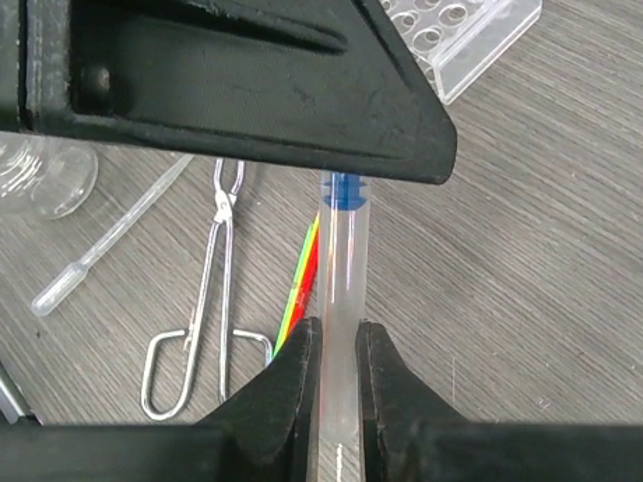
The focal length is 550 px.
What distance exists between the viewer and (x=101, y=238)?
1.122 feet

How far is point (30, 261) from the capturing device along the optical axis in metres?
0.361

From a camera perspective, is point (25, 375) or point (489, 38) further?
point (25, 375)

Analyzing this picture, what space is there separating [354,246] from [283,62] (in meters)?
0.056

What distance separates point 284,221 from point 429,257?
0.085 metres

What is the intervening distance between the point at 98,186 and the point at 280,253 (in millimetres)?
142

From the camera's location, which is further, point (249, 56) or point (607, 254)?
point (607, 254)

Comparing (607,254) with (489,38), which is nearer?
(607,254)

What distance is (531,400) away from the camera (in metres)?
0.239

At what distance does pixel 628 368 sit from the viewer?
23.1 centimetres

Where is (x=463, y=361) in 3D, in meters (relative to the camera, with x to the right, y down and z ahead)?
(0.067, 0.057, 0.254)

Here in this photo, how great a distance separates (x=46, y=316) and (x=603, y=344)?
1.026 ft

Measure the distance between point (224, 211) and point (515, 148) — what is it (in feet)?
0.529

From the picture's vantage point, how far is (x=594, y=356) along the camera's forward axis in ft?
0.777

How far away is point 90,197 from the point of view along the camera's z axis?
364 mm

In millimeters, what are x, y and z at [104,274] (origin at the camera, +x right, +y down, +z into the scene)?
(-132, 21, 339)

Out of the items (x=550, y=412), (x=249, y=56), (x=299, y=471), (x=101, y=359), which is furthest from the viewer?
(x=101, y=359)

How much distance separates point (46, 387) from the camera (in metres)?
0.324

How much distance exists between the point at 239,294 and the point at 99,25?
8.95 inches

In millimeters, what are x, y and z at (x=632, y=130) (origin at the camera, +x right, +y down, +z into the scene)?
(155, -55, 267)

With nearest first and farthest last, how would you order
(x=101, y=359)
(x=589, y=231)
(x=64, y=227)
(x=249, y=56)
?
(x=249, y=56) < (x=589, y=231) < (x=101, y=359) < (x=64, y=227)

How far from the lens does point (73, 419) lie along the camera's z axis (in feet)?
1.018

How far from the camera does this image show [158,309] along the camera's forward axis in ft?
1.043
